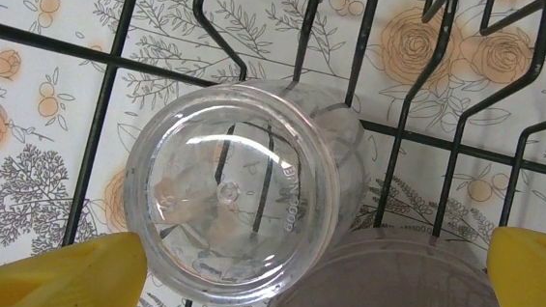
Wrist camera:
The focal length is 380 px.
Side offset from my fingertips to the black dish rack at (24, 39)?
Left by 8.4 centimetres
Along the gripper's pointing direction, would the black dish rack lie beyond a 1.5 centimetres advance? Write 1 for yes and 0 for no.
1
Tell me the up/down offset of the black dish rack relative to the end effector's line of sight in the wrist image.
Up by 4.3 centimetres
